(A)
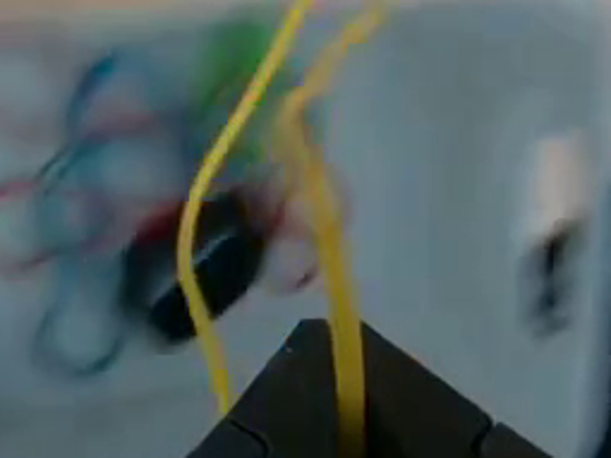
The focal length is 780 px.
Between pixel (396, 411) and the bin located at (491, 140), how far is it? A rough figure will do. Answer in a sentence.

The distance is about 17 centimetres.

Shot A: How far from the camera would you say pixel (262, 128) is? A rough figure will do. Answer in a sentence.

I'd say 24 centimetres.

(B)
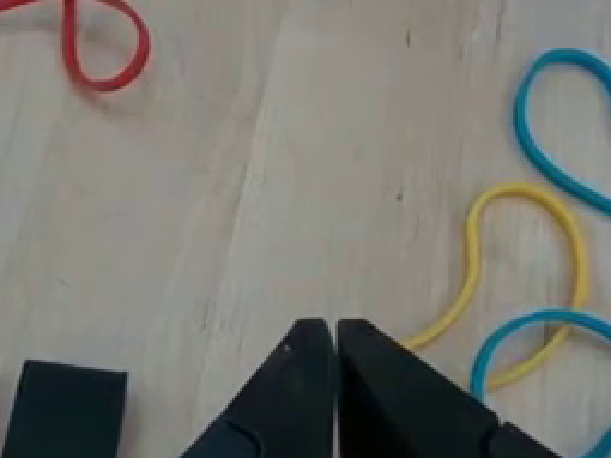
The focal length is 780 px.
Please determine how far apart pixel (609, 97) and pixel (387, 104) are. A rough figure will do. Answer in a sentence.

That's roughly 6 centimetres.

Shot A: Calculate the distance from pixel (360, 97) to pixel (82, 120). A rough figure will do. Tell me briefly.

9 centimetres or so.

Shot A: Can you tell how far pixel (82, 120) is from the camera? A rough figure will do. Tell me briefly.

About 23 centimetres from the camera.

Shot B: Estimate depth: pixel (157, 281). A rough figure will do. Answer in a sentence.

It's 17 centimetres away.

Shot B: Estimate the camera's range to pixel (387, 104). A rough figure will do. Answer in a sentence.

I'd estimate 20 centimetres.

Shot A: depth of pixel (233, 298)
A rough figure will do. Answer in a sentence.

It's about 25 centimetres away.

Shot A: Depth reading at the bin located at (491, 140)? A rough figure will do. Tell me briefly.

23 centimetres or so.

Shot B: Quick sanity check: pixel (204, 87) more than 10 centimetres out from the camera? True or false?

True

